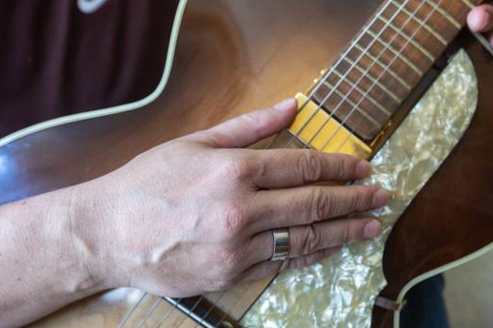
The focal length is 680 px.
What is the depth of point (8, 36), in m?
0.51
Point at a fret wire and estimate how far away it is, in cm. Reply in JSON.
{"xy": [359, 108], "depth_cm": 47.1}
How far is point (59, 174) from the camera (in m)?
0.47
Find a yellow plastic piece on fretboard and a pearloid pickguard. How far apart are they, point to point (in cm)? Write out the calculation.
Yellow plastic piece on fretboard: pixel (325, 131), depth ≈ 47.0 cm
Pearloid pickguard: pixel (354, 276), depth ≈ 47.5 cm
Difference in the image plane ≈ 10.3 cm
Depth difference = 47.5 - 47.0 = 0.5 cm
Distance = √(difference in the image plane² + depth difference²) = √(10.3² + 0.5²) = 10.3 cm
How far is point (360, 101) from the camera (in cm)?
47.1
